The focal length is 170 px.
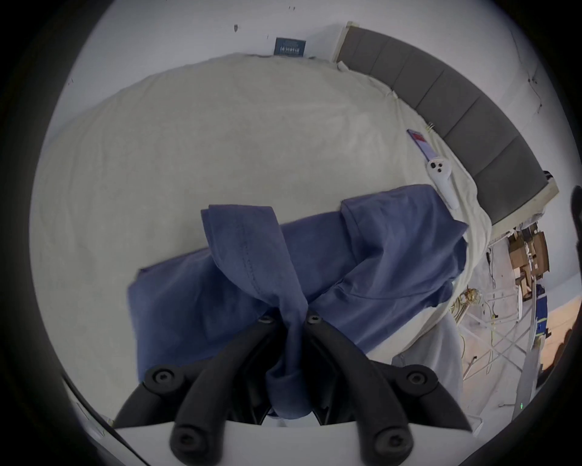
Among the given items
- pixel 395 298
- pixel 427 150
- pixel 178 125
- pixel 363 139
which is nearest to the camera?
pixel 395 298

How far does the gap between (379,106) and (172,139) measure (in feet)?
1.741

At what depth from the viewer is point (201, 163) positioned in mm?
198

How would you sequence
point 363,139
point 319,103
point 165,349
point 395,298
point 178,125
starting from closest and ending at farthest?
1. point 165,349
2. point 395,298
3. point 178,125
4. point 363,139
5. point 319,103

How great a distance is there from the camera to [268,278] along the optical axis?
3.89 inches

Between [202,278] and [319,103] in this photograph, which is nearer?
[202,278]

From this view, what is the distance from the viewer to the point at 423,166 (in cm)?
31.2

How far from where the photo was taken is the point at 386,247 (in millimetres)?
154

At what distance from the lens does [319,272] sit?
0.152 m

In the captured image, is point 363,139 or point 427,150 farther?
point 427,150

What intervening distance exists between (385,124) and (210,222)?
1.498 feet

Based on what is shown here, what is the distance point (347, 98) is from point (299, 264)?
467 millimetres

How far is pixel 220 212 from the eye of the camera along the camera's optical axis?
0.106 m

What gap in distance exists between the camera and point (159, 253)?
5.80 inches

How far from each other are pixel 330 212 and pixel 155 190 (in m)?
0.227

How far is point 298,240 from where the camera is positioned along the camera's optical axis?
165 mm

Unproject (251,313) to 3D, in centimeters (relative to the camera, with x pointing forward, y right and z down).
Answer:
(13.0, -3.4, 6.6)

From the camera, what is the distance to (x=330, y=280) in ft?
0.497

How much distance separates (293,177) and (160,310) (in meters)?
0.211

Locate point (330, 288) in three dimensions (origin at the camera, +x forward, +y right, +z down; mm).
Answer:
(145, 34, 49)

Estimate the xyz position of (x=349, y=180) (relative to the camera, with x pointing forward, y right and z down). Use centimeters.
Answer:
(23.5, 8.3, -7.7)

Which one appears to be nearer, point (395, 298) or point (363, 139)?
point (395, 298)

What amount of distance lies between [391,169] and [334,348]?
1.029 ft
